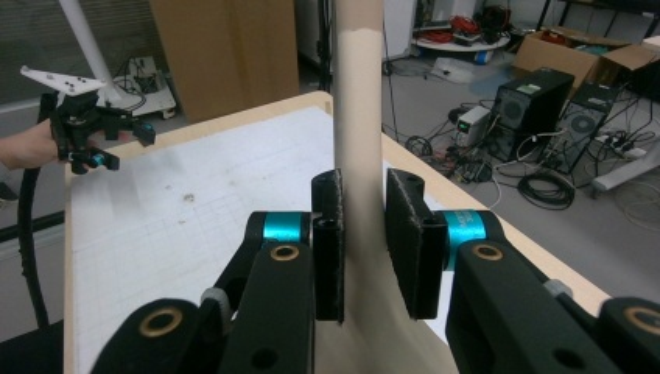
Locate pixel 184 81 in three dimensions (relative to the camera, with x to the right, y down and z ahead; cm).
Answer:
(-81.9, -59.0, 190.0)

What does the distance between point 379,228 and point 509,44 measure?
3338mm

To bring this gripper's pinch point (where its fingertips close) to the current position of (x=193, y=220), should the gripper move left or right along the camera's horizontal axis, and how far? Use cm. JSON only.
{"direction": "left", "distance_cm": 21.5}

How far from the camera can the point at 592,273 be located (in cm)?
119.6

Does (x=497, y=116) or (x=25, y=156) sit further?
(x=497, y=116)

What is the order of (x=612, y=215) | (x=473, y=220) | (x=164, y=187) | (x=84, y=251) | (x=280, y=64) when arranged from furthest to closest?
(x=280, y=64), (x=612, y=215), (x=164, y=187), (x=84, y=251), (x=473, y=220)

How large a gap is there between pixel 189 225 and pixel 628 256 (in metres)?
1.530

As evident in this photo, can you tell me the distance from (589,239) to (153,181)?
1.530m

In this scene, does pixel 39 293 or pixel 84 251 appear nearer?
pixel 84 251

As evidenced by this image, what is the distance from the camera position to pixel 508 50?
2.872m

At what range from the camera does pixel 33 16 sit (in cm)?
204.8

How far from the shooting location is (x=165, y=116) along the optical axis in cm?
201.2

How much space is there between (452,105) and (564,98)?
64.9 centimetres

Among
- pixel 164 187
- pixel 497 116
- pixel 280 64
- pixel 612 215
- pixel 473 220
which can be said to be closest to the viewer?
pixel 473 220

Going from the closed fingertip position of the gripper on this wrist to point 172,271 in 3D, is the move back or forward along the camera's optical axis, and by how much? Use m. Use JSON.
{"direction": "forward", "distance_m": 0.327}

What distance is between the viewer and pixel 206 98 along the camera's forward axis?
1.999 metres

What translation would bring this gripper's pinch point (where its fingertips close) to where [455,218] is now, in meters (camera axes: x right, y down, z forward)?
(0.021, 0.001, -0.031)

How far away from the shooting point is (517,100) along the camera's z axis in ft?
4.969

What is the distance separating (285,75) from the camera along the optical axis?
212.4cm

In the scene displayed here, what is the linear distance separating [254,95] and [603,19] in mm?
2531

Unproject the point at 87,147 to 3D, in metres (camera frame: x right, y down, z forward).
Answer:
(-0.343, -0.056, 0.477)

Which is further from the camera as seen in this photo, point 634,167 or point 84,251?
point 634,167

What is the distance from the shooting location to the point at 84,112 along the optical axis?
0.505 metres

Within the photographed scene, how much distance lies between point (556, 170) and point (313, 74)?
175.8 cm

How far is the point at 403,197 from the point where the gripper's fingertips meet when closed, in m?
0.025

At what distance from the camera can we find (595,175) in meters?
1.613

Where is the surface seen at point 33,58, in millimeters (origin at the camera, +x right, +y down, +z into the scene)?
(-1898, -820, 2154)
